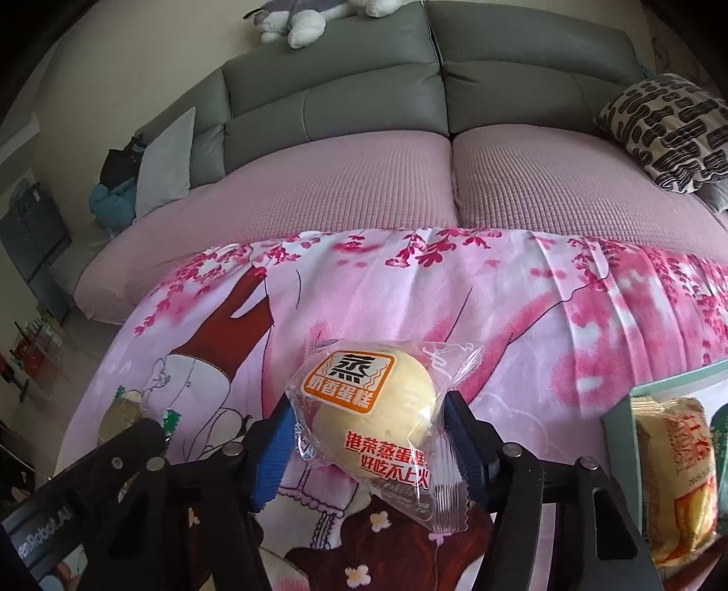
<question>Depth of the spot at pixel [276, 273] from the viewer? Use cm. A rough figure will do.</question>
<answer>25 centimeters</answer>
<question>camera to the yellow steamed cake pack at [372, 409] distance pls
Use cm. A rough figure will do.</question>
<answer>9 centimeters</answer>
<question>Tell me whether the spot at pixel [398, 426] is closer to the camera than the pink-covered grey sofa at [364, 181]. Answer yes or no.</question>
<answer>yes</answer>
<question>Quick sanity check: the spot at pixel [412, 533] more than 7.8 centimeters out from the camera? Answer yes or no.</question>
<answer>yes</answer>
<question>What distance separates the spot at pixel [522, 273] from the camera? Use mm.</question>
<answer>183 millimeters</answer>
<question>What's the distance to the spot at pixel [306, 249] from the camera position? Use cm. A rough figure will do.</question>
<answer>26 centimeters</answer>
